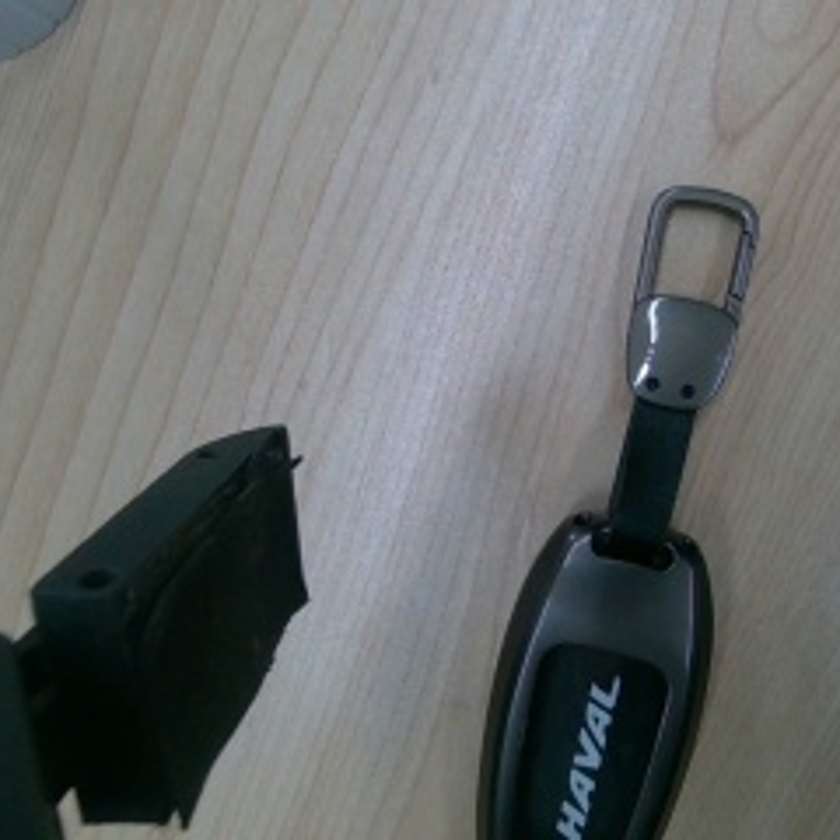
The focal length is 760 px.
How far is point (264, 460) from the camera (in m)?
0.087
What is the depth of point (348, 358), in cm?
16.2
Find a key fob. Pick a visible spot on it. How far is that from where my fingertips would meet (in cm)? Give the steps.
Where the fingertips would meet: pixel (590, 470), depth ≈ 11.4 cm
Key fob: pixel (603, 656), depth ≈ 14.5 cm
Ahead = object depth - fingertip depth = 14.5 - 11.4 = 3.1 cm
Right of the fingertips ≈ 0.5 cm
Down from the fingertips ≈ 3.8 cm
Distance = sqrt(ahead^2 + right^2 + down^2) = sqrt(3.1^2 + 0.5^2 + 3.8^2) = 4.9 cm
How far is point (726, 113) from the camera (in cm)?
14.8
